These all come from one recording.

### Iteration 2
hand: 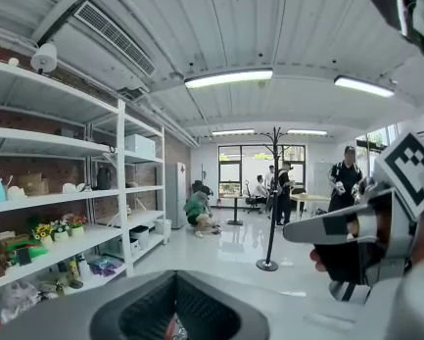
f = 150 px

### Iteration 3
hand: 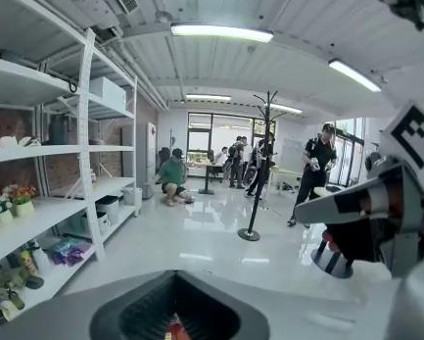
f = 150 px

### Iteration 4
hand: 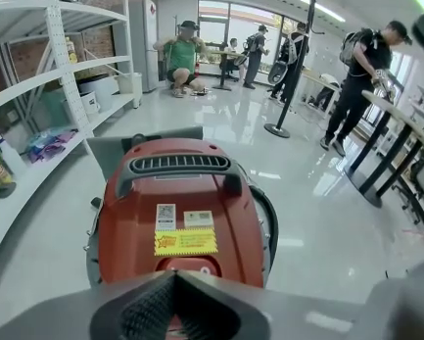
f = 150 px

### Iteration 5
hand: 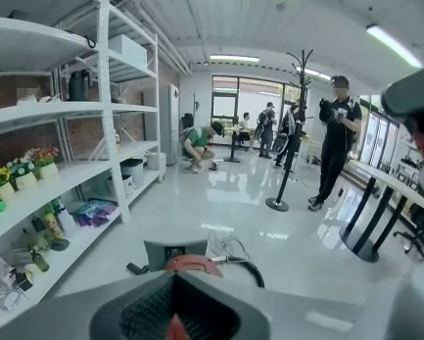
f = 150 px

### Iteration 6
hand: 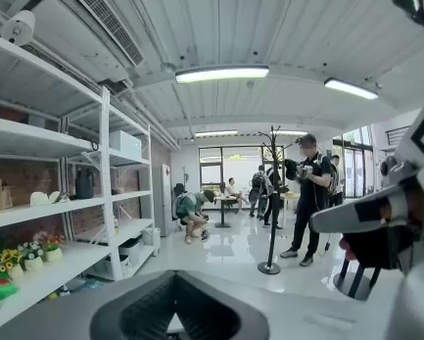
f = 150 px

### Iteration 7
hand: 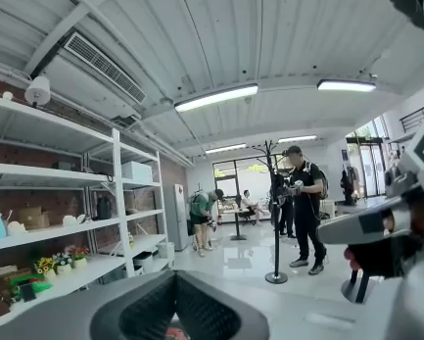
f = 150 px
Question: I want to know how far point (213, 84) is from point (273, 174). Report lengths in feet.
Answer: 5.2 ft.

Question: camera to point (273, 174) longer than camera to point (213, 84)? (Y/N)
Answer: N.

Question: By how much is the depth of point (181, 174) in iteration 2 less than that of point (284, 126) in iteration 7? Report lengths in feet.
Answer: 2.5 ft.

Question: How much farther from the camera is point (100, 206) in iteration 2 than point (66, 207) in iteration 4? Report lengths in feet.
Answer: 3.5 ft.

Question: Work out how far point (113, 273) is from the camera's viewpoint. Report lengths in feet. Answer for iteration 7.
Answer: 3.9 ft.

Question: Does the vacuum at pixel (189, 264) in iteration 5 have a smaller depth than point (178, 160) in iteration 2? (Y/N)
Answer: Y.

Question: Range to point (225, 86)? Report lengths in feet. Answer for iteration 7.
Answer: 7.5 ft.

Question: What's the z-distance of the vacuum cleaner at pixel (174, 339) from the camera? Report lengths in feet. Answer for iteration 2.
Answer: 1.2 ft.

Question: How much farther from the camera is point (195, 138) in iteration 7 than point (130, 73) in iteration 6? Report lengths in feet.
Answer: 7.4 ft.

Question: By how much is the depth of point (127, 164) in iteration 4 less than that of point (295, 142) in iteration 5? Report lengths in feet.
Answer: 4.5 ft.

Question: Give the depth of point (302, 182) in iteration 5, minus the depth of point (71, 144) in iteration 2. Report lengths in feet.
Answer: 6.7 ft.

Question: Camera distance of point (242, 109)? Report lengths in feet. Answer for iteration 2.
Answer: 12.1 ft.

